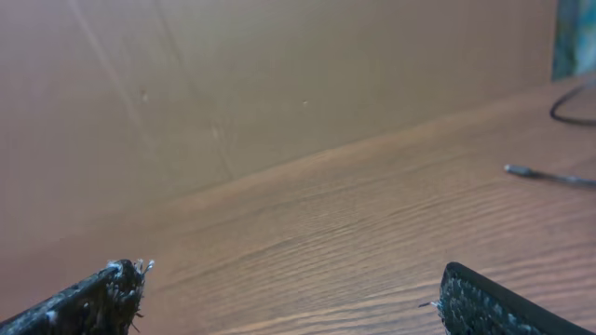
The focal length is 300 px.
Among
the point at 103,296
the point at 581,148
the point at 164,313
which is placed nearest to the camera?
the point at 103,296

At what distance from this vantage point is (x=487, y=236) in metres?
0.312

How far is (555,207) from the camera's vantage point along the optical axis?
1.043 feet

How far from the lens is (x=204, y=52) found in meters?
0.554

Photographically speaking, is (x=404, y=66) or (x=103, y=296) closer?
(x=103, y=296)

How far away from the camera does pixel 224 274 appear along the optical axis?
0.389 meters

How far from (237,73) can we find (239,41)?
5.8cm

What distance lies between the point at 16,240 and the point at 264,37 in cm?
75.6

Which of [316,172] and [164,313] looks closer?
[164,313]

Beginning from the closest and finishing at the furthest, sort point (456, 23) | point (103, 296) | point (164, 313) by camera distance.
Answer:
point (103, 296)
point (164, 313)
point (456, 23)

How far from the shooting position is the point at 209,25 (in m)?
0.535

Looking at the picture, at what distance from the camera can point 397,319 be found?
0.870 feet

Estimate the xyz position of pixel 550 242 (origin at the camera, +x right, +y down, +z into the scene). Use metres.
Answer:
(0.242, 0.073, 0.284)

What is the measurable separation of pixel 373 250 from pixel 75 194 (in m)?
0.667

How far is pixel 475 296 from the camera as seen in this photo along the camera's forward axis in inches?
3.04

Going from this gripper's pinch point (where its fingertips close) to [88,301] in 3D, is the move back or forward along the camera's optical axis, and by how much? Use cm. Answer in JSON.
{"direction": "back", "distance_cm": 2.6}

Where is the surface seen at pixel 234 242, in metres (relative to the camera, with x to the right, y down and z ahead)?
(-0.091, 0.114, 0.448)

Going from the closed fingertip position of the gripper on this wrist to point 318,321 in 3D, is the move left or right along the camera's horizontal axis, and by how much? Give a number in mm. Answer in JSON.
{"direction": "right", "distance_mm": 23}

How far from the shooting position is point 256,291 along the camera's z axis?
348 millimetres

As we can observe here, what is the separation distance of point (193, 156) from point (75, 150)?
9.62 inches

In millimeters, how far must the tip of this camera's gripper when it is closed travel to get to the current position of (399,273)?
250

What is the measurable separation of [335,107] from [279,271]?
354mm

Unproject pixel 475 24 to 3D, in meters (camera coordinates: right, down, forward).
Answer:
(0.327, -0.257, 0.544)

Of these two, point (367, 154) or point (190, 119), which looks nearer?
point (367, 154)

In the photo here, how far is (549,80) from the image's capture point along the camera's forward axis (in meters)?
0.590

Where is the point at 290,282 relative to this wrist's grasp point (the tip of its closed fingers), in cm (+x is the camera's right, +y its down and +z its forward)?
(-0.6, 9.8, 24.8)

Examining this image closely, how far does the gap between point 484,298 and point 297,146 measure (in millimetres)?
567
